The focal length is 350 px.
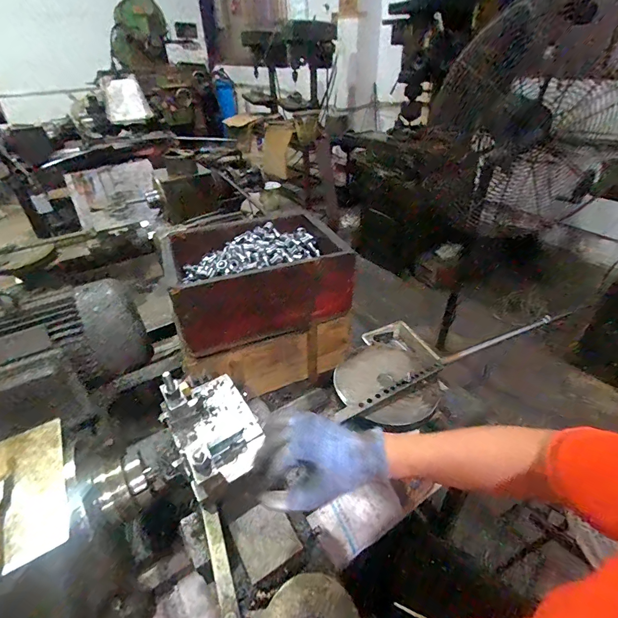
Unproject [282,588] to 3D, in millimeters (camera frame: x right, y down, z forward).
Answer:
(-29, 307, 388)

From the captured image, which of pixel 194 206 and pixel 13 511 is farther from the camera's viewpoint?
pixel 194 206

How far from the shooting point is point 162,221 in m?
1.316

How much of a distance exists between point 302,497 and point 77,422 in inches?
19.44

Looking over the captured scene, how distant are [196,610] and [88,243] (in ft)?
3.599

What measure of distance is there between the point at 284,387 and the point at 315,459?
47.3 centimetres

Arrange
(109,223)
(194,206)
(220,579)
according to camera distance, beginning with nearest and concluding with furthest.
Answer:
(220,579), (109,223), (194,206)

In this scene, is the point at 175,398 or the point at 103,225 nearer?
the point at 175,398

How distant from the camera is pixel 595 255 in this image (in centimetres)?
62.1

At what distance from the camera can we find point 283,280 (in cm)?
67.0

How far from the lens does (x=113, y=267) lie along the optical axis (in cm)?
117.5

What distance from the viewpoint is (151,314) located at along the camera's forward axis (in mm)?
1106

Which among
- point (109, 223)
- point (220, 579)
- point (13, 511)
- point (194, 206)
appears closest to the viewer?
point (13, 511)

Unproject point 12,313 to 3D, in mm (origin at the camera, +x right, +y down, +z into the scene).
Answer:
(-511, 8, 611)

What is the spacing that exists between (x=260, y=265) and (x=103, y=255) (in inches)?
28.02

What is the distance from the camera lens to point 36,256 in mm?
1157

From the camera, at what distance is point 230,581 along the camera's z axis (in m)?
0.393

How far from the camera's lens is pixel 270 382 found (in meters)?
0.795

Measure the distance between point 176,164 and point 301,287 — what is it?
0.881 metres

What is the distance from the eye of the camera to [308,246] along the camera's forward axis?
0.793 metres

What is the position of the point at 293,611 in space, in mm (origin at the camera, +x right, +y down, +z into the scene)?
(-16, 319, 374)

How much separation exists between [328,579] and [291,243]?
598 mm

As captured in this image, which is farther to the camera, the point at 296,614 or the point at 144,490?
the point at 144,490
